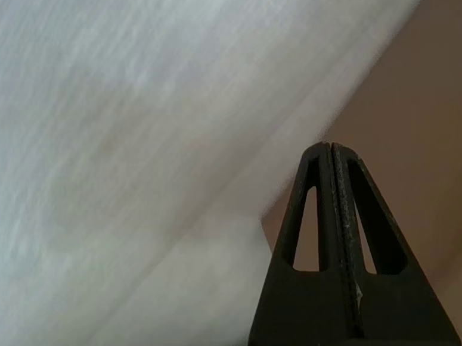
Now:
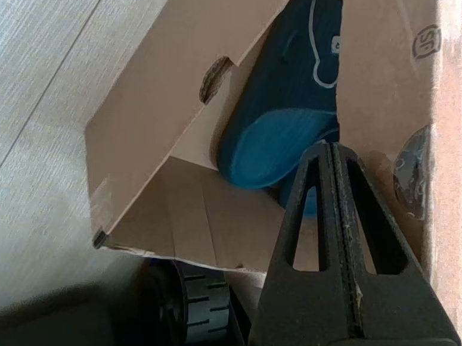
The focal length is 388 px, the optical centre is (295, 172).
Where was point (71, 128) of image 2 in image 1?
[247, 208]
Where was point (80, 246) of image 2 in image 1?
[219, 319]
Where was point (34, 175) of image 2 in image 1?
[196, 258]
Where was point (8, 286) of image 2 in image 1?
out of view
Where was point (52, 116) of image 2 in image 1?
[232, 198]
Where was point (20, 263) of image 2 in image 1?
[158, 339]
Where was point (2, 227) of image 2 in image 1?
[150, 309]
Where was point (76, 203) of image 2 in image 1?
[228, 280]
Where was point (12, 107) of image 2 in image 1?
[194, 193]
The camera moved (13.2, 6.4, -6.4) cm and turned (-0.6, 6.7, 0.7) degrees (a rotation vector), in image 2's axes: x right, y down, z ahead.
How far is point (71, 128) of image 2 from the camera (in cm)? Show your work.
Same point in image 1: (247, 208)
Lens distortion: small
Corrected for the turn = (247, 208) rotated by (0.6, -6.7, -0.7) degrees = (201, 206)
Parallax in x = 201 - 71 = 130 px
Pixels from centre = 201 - 295 = -94 px
Depth = (focal length * move right - pixels from centre * move ahead) / parallax = (388 * 13.2 - (-94) * (-6.4)) / 130 = (5121.6 - 601.6) / 130 = 4520 / 130 = 34.8 cm
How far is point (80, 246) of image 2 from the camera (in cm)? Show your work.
Same point in image 1: (219, 319)
Lens distortion: small
Corrected for the turn = (219, 319) rotated by (0.6, -6.7, -0.7) degrees = (173, 320)
Parallax in x = 173 - 80 = 93 px
Pixels from centre = 173 - 295 = -122 px
Depth = (focal length * move right - pixels from centre * move ahead) / parallax = (388 * 13.2 - (-122) * (-6.4)) / 93 = (5121.6 - 780.8) / 93 = 4340.8 / 93 = 46.7 cm
